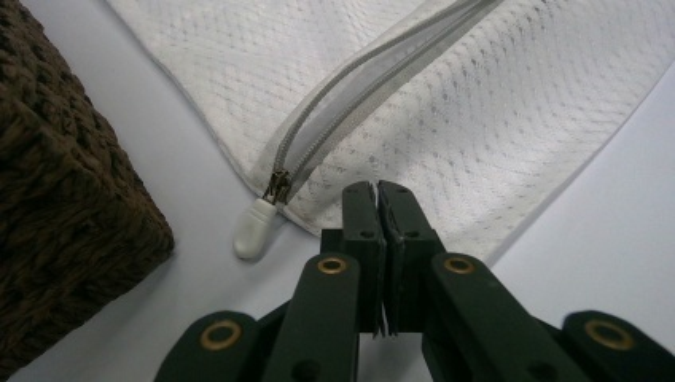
### The surface at (285, 296) and the surface at (159, 190): which one is nearer to the camera?
the surface at (285, 296)

### Pick the farther one: the surface at (419, 94) or the surface at (643, 78).
the surface at (643, 78)

### How far apart, point to point, are the surface at (643, 78) and the surface at (123, 86)?
8.9 inches

### What distance is the surface at (308, 101) from the camera at?
5.3 inches

